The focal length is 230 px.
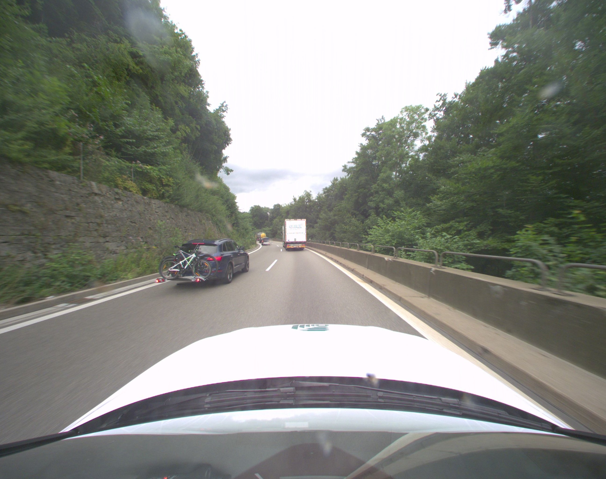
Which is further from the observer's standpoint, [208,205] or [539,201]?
[208,205]

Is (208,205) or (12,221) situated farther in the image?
(208,205)

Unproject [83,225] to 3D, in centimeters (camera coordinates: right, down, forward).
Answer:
(-787, -43, 797)

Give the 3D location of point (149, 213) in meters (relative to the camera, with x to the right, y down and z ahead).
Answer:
(-8.26, -1.29, 11.86)

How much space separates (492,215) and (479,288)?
1600 centimetres

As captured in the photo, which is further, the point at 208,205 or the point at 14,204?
the point at 208,205

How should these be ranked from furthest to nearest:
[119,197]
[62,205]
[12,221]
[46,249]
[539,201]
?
[539,201], [119,197], [62,205], [46,249], [12,221]

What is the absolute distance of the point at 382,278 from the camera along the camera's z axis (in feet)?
24.8

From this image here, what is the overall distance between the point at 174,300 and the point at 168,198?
428 inches

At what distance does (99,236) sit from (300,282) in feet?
25.2

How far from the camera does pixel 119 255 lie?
8364mm

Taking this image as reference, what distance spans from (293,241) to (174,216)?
14.4 m

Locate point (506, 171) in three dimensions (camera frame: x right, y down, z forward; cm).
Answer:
(1137, -375, 1291)

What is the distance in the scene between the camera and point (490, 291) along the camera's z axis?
11.9 ft

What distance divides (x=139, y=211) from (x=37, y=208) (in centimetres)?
439

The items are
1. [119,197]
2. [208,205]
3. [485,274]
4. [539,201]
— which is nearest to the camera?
[485,274]

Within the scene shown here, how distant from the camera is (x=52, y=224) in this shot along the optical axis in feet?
22.8

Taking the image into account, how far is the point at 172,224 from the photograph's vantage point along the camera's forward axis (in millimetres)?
13786

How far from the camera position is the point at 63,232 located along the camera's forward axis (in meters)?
7.18

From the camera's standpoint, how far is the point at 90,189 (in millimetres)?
8672

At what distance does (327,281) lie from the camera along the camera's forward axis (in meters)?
7.90

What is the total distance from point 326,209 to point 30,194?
62.1 metres

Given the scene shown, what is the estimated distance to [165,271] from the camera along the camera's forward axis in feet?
19.4
